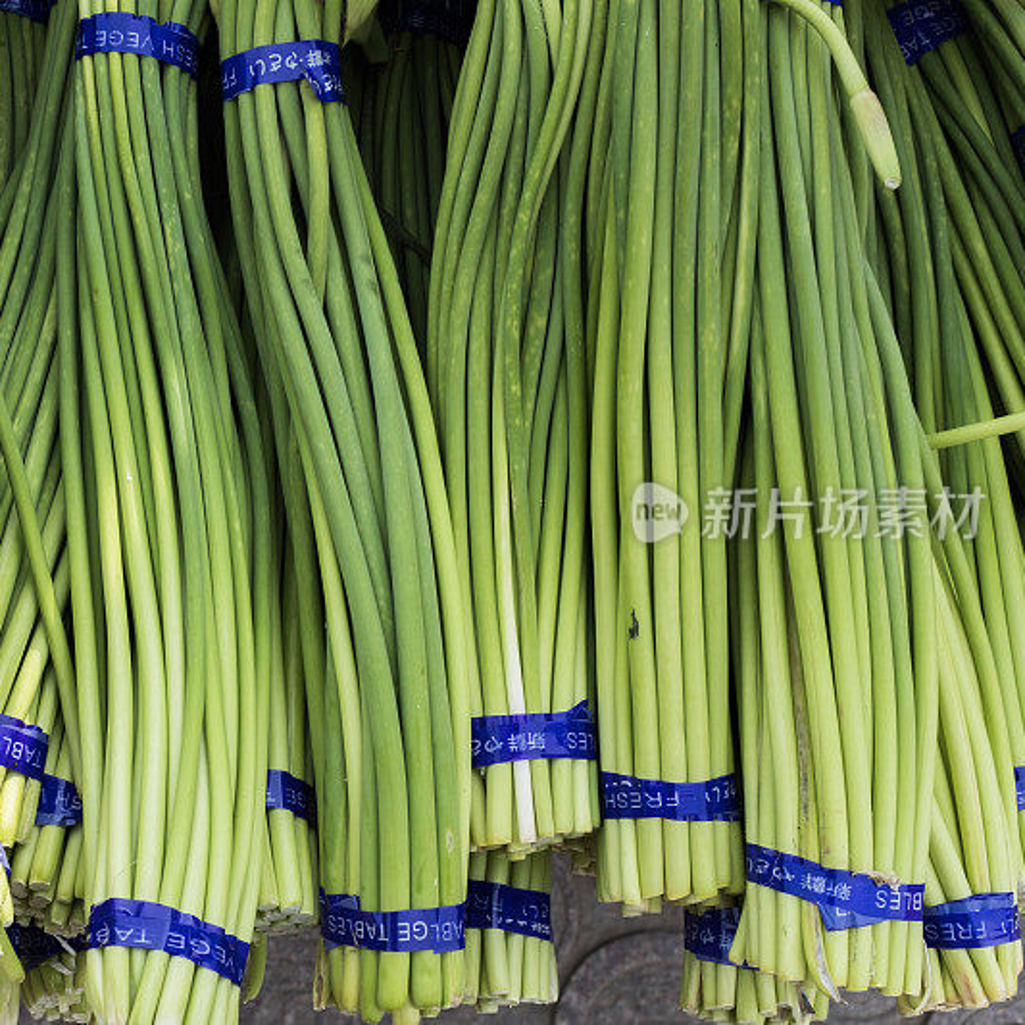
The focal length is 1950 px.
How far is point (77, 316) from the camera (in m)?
0.73
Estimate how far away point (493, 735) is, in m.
0.67
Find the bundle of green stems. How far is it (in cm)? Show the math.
Location: (510, 933)
Endpoints: (510, 1006), (512, 858)
Apparent span = √((512 − 510)² + (1006 − 858)²) = 148 px
True span ≈ 5.3 cm
Distance from the camera = focal length × true span ÷ apparent span = 1950 × 5.3 ÷ 148 = 69.8 cm
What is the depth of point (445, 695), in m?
0.65
